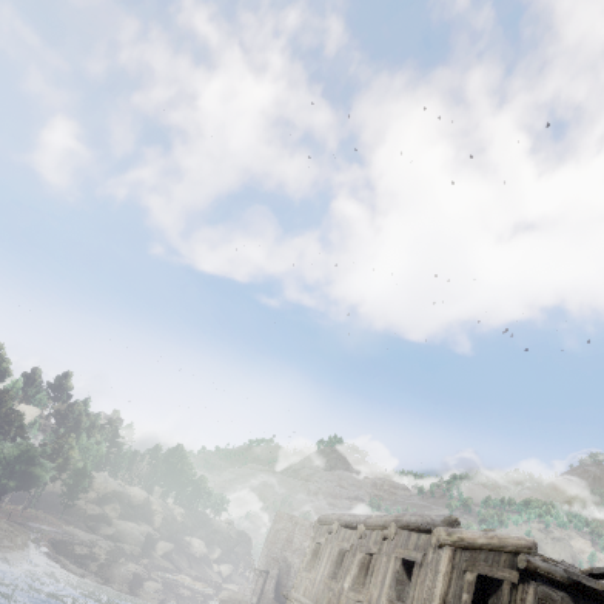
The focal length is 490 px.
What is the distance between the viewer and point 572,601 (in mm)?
9778

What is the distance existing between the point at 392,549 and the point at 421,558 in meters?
1.70

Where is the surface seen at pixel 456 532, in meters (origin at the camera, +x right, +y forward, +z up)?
(3.38, 9.95, -5.07)

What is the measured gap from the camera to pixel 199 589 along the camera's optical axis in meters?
61.6

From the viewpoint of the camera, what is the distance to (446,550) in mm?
9717

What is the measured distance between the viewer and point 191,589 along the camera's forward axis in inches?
2442

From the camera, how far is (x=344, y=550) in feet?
48.6

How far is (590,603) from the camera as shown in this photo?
9.95 meters

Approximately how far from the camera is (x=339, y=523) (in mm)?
15665

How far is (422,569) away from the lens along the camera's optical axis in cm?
996

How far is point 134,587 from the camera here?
5581 centimetres

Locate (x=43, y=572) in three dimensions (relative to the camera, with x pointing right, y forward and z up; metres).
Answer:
(-25.07, 46.57, -26.95)

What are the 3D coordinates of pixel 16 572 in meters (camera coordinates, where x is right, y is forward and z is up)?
(-25.32, 42.56, -24.56)

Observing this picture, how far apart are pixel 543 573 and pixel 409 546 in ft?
9.60
